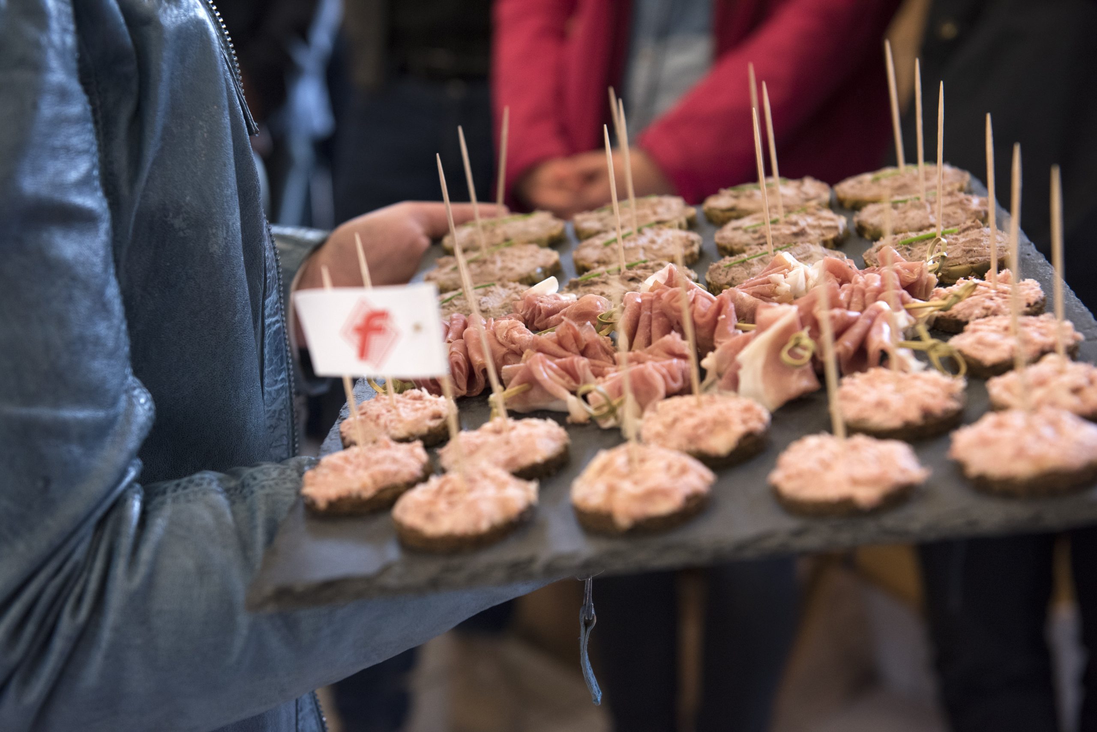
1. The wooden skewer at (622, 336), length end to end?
Best guess, 4.4 inches.
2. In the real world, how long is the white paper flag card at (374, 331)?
close to 1.8 inches
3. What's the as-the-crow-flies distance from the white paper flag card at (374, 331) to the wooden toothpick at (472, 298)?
Roughly 1.6 inches in a straight line.
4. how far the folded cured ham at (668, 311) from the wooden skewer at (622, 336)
~2.6 inches
